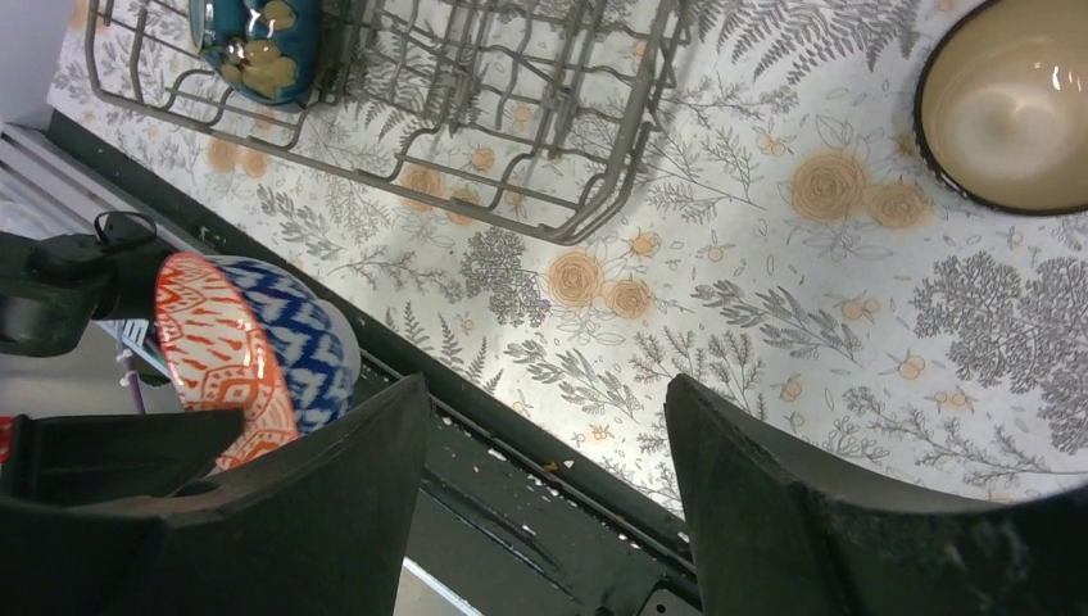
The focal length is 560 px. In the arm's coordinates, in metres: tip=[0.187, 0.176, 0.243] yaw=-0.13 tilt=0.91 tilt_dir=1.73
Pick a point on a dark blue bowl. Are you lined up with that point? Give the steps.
Dark blue bowl: pixel (254, 35)
Going straight down, the gripper lands at: (675, 335)
Gap right in the picture ≈ -0.264 m
Gap up in the picture ≈ 0.205 m
Picture right, in the arm's axes = (cos(yaw), sin(yaw)) = (cos(-0.13), sin(-0.13)) = (0.992, -0.130)
Picture up, in the arm's axes = (-sin(yaw), cos(yaw)) = (0.130, 0.992)
Move = gap right × picture right + gap up × picture up = -0.264 × (0.992, -0.130) + 0.205 × (0.130, 0.992) = (-0.235, 0.238) m
Target = tip + move = (0.187, 0.176) + (-0.235, 0.238) = (-0.048, 0.414) m
Distance to move = √((-0.235)² + 0.238²) = 0.334 m
Lined up (within 0.02 m)? 0.334 ≥ 0.02, so no
